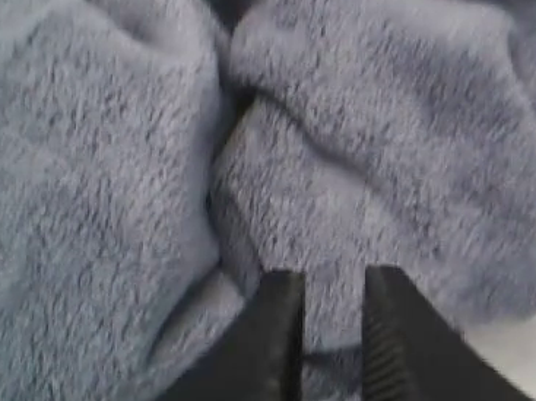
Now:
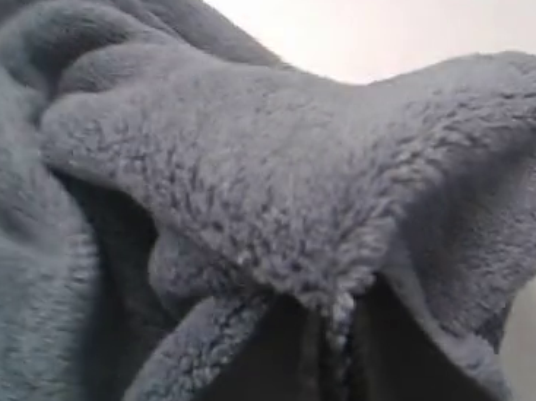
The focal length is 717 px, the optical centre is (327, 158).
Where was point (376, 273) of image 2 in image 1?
moved
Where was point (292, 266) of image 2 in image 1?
moved
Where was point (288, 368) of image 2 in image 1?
on the gripper
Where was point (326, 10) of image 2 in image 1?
out of view
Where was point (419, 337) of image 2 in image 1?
on the gripper
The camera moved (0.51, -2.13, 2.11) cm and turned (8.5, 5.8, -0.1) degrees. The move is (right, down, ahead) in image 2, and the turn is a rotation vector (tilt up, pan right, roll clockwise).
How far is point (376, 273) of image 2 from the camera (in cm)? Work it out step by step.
Match in image 1: it moved, so can't triangulate
Estimated depth ≈ 11.1 cm
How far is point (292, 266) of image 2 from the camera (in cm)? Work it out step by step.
Match in image 1: it moved, so can't triangulate
Estimated depth ≈ 11.2 cm
